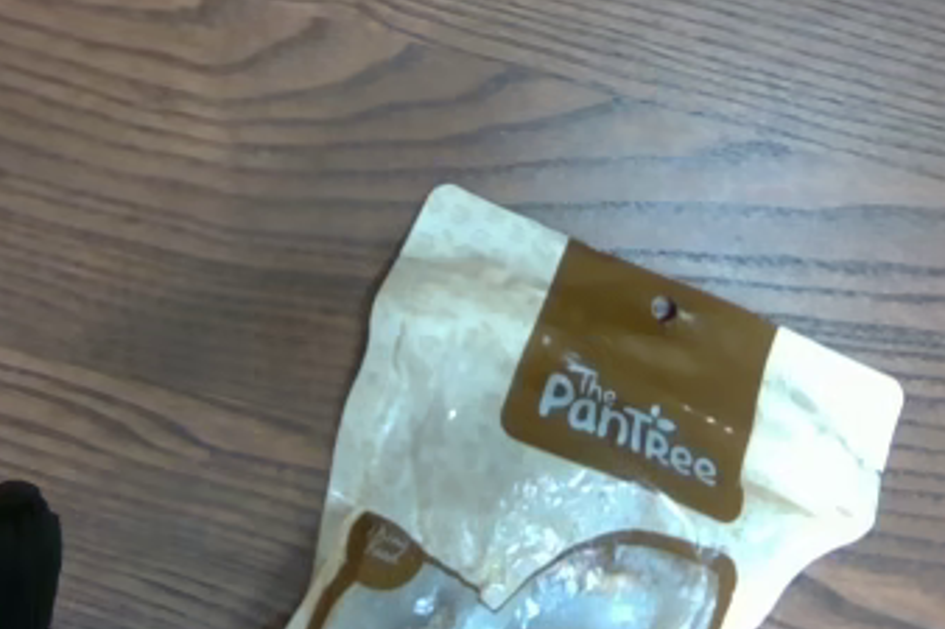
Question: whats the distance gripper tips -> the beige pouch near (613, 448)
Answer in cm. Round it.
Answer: 16 cm

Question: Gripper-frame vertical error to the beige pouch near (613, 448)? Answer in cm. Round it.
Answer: 9 cm down

